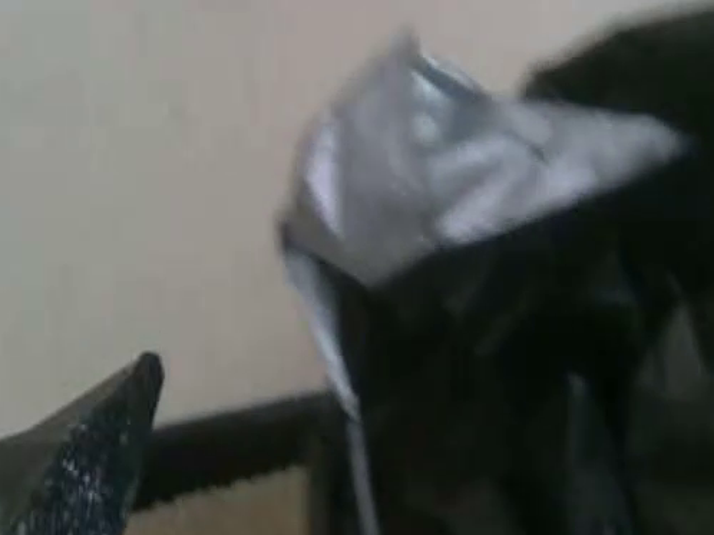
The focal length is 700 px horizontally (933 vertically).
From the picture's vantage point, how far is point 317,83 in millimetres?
406

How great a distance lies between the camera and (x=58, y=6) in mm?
342

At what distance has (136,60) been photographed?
36.7cm

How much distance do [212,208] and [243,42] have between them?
8.3 cm

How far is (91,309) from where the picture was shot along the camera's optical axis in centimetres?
43.7

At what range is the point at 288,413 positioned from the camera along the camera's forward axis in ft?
1.737

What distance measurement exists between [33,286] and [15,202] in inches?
1.79

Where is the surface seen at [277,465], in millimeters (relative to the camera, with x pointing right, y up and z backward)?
(-61, -115, -541)

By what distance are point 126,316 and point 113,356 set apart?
0.090ft

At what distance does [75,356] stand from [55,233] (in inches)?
2.96

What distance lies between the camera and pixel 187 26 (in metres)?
0.366

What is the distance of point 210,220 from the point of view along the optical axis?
1.409 feet

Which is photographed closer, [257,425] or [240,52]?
[240,52]

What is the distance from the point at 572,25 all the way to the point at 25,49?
0.310 m

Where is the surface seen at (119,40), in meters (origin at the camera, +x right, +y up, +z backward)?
(-0.118, 0.085, -0.359)

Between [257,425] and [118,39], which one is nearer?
[118,39]

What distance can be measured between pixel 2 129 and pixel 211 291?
143mm

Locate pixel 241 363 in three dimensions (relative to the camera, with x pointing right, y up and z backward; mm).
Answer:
(-81, -51, -497)

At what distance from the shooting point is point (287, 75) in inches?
15.62

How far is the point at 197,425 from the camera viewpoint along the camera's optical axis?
0.509 meters
